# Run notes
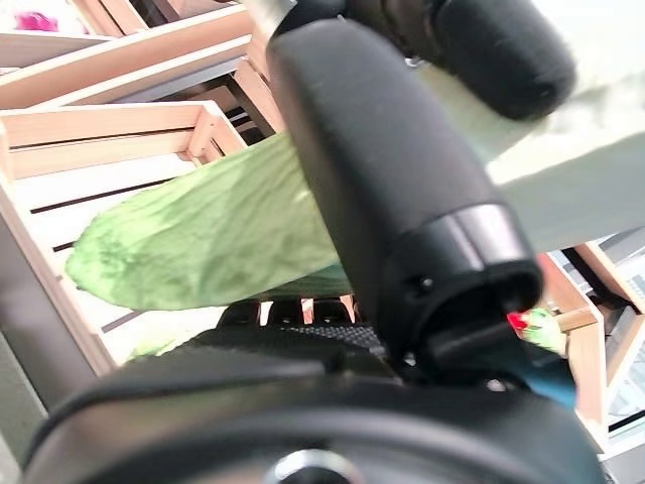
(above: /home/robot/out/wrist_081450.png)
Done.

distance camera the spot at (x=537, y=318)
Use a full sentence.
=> The scene depth at the spot at (x=537, y=318) is 502 millimeters.
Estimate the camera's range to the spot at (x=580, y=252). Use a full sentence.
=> The scene depth at the spot at (x=580, y=252) is 573 millimeters.
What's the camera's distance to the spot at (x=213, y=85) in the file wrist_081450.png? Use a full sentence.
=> Relative to the camera, the spot at (x=213, y=85) in the file wrist_081450.png sits at a depth of 568 millimeters.
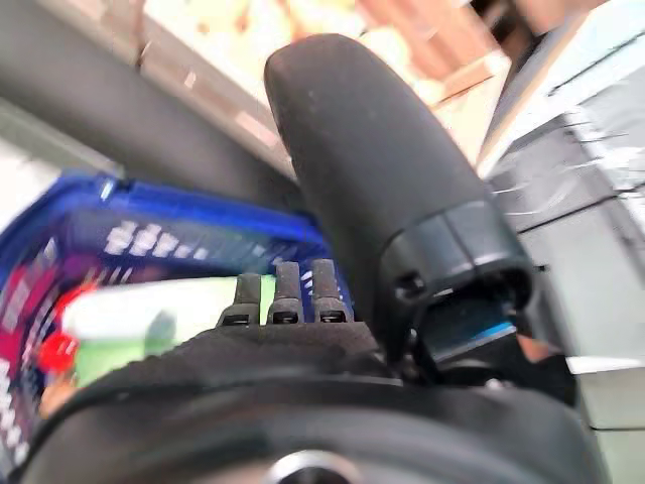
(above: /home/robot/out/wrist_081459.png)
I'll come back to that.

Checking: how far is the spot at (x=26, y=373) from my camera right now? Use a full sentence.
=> Looking through the camera, the spot at (x=26, y=373) is about 300 millimeters away.
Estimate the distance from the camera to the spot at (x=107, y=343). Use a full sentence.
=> The distance between the lens and the spot at (x=107, y=343) is 329 millimeters.
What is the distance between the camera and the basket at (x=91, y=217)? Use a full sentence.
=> From where the picture was taken, the basket at (x=91, y=217) is about 280 millimeters away.
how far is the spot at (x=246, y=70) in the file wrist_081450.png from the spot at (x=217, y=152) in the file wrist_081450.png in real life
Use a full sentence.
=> The actual distance between the spot at (x=217, y=152) in the file wrist_081450.png and the spot at (x=246, y=70) in the file wrist_081450.png is close to 145 millimeters.
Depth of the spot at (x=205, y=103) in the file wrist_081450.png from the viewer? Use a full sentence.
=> The camera is separated from the spot at (x=205, y=103) in the file wrist_081450.png by 544 millimeters.
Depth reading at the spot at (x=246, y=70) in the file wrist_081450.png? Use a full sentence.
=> The camera is separated from the spot at (x=246, y=70) in the file wrist_081450.png by 512 millimeters.
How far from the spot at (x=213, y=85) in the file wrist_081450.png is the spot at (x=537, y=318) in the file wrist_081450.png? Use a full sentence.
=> Going straight from the spot at (x=537, y=318) in the file wrist_081450.png to the spot at (x=213, y=85) in the file wrist_081450.png covers 694 millimeters.
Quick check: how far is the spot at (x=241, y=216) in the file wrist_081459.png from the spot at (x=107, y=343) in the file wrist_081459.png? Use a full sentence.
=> The estimated distance from the spot at (x=107, y=343) in the file wrist_081459.png to the spot at (x=241, y=216) in the file wrist_081459.png is 197 millimeters.
